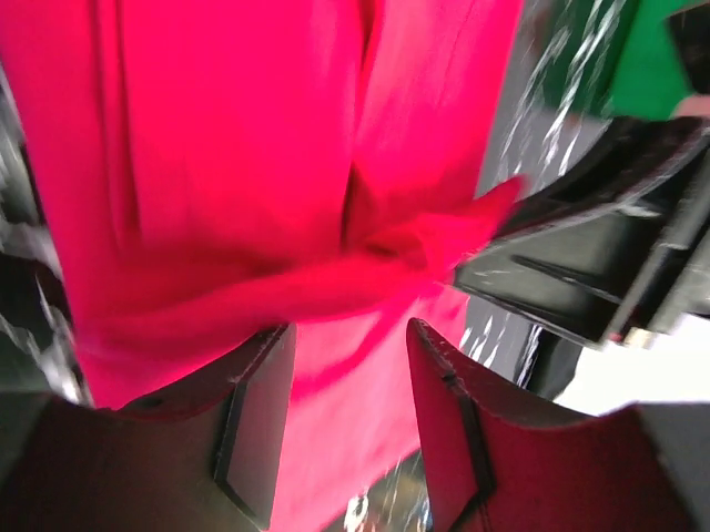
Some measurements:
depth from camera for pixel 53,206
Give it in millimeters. 101 mm
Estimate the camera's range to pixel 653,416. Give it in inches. 1.3 in
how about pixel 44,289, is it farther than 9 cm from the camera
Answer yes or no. yes
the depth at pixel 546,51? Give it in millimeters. 258 mm
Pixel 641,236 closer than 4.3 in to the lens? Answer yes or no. no
